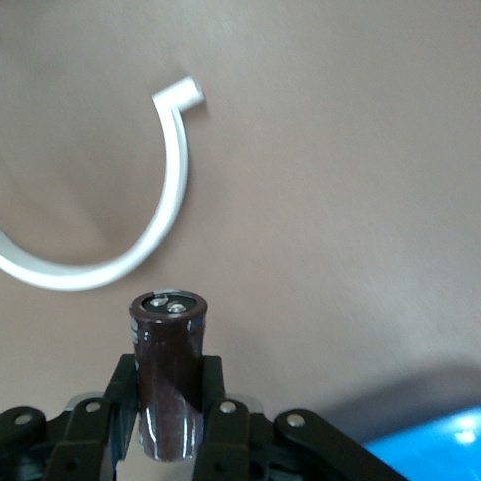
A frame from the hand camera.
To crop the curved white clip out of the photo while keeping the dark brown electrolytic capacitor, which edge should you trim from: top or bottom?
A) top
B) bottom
A
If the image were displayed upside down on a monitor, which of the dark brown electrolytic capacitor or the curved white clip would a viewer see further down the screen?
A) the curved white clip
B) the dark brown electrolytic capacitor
A
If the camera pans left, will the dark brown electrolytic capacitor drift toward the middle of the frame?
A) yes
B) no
A
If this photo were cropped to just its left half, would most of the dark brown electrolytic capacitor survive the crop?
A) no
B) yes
B
